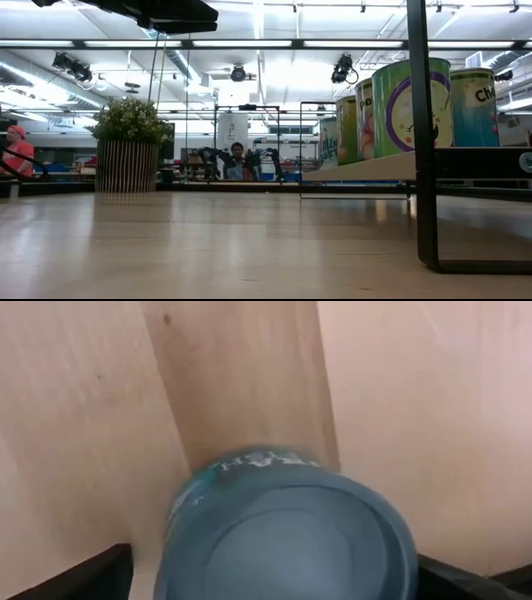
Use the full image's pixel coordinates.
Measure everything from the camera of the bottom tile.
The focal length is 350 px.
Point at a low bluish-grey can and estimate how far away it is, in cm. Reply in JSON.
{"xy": [284, 585], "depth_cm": 8.3}
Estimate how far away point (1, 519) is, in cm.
9.5
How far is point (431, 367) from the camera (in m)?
0.098
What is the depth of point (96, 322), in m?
0.083
